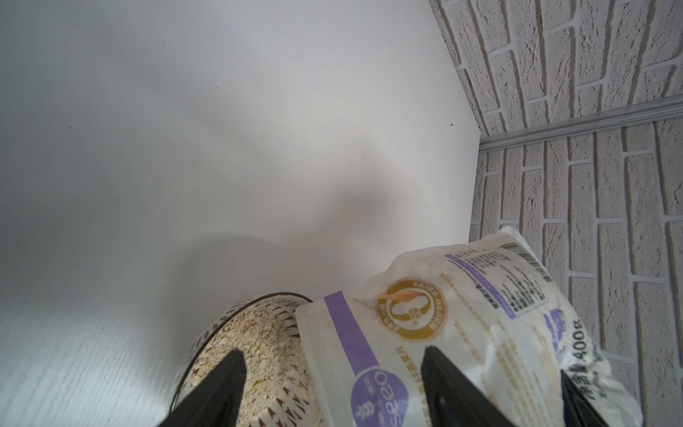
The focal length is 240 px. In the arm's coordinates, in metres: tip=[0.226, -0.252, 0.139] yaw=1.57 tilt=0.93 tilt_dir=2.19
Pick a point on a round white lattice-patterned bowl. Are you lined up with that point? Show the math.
Round white lattice-patterned bowl: at (217, 322)
Where the gripper would land, going straight down: (247, 308)
Gap right in the picture ≈ -0.017 m
Gap up in the picture ≈ -0.003 m
Picture right, in the arm's axes = (cos(yaw), sin(yaw)) = (cos(1.57), sin(1.57)) = (0.001, 1.000)
Picture up, in the arm's axes = (-sin(yaw), cos(yaw)) = (-1.000, 0.001)
Move = gap right · picture right + gap up · picture up = -0.017 · (0.001, 1.000) + (-0.003) · (-1.000, 0.001) = (0.003, -0.017) m
Goal = tip + move = (0.226, -0.252) + (0.003, -0.017) = (0.229, -0.269) m
Length of the move = √(0.003² + (-0.017)²) = 0.017 m
Lined up (within 0.02 m)? 0.017 < 0.02, so yes
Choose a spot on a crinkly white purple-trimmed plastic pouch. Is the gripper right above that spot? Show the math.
Crinkly white purple-trimmed plastic pouch: at (462, 325)
Where the gripper would land, going straight down: (247, 308)
Gap right in the picture ≈ 0.081 m
Gap up in the picture ≈ -0.007 m
Picture right, in the arm's axes = (cos(yaw), sin(yaw)) = (cos(1.57), sin(1.57)) = (0.001, 1.000)
Picture up, in the arm's axes = (-sin(yaw), cos(yaw)) = (-1.000, 0.001)
Move = gap right · picture right + gap up · picture up = 0.081 · (0.001, 1.000) + (-0.007) · (-1.000, 0.001) = (0.007, 0.081) m
Goal = tip + move = (0.226, -0.252) + (0.007, 0.081) = (0.233, -0.171) m
Length of the move = √(0.007² + 0.081²) = 0.081 m
Lined up (within 0.02 m)? 0.081 ≥ 0.02, so no
